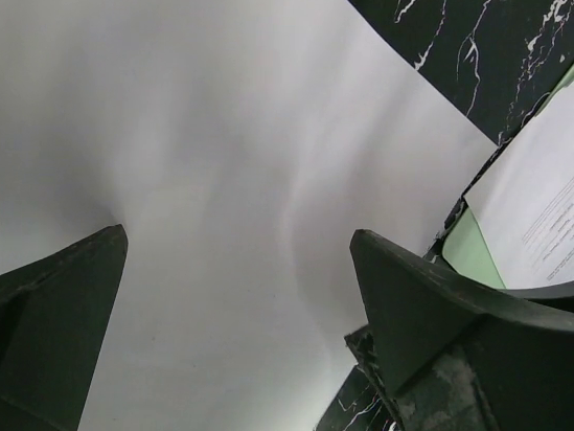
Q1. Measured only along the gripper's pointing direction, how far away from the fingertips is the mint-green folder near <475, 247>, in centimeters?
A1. roughly 6.6 centimeters

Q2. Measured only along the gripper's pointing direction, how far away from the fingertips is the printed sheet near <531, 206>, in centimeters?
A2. roughly 9.7 centimeters

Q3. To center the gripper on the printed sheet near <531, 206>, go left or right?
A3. right

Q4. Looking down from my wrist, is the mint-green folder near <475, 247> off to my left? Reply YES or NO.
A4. NO

